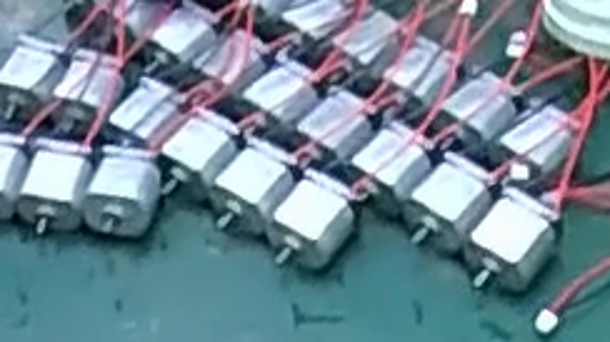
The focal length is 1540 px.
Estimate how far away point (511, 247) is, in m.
0.405
